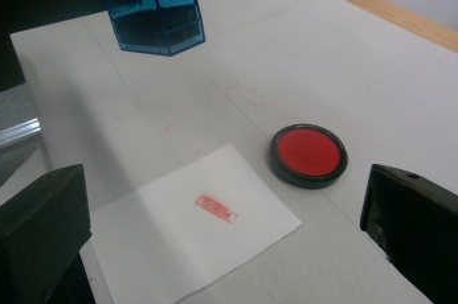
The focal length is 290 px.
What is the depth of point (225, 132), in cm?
29.7
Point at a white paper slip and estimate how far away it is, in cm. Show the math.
Location: (183, 230)
Endpoints: (105, 274), (265, 186)
Size in the image = sqrt((265 - 105)^2 + (274 - 186)^2) = 183 px
Physical size: about 14.8 cm
Depth = focal length * physical size / size in the image = 290 * 14.8 / 183 = 23.5 cm
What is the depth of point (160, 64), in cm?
37.3
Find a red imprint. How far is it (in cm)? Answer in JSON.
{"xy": [207, 201], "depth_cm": 24.7}
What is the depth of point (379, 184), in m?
0.09
